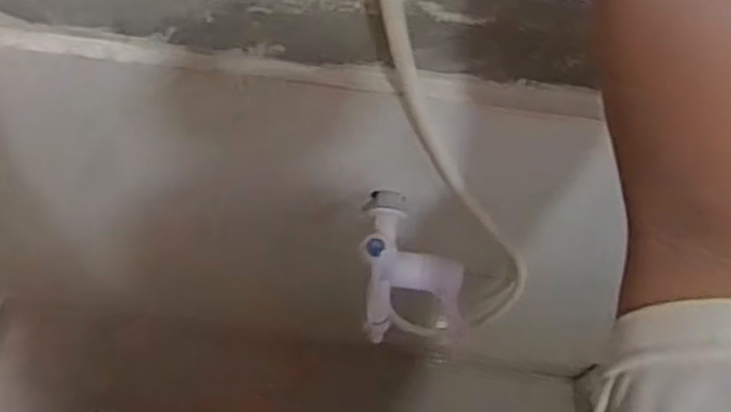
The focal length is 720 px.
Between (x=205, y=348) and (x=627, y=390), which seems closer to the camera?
(x=627, y=390)

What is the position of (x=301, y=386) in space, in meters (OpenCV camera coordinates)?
(-0.139, 0.388, 1.541)

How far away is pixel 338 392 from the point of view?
1518 mm

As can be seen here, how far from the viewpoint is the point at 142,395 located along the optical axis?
5.067ft

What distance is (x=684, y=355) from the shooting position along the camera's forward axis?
0.276 meters

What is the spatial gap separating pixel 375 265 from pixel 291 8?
0.259 meters

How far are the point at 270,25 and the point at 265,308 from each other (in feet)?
3.620

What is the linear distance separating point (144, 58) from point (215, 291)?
41.27 inches

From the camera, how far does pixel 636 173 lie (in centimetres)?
30.4

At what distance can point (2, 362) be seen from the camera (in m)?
1.524

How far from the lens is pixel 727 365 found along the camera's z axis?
272mm

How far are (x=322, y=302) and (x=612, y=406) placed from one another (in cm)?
122.4

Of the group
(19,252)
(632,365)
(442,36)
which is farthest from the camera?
(19,252)

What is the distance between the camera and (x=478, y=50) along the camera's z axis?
514 mm

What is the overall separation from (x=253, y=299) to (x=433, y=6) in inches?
46.00

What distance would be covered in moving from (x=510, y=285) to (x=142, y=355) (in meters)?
0.932

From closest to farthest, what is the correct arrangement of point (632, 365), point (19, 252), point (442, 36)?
point (632, 365), point (442, 36), point (19, 252)

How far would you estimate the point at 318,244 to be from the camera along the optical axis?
1.505 meters

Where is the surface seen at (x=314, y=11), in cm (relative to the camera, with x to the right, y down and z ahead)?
(-3.4, -13.2, 48.8)

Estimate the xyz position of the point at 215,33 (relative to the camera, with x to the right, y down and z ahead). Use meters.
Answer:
(-0.110, -0.126, 0.526)

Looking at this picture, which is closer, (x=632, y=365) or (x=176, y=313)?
(x=632, y=365)

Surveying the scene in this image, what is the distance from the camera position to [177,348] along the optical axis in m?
1.555
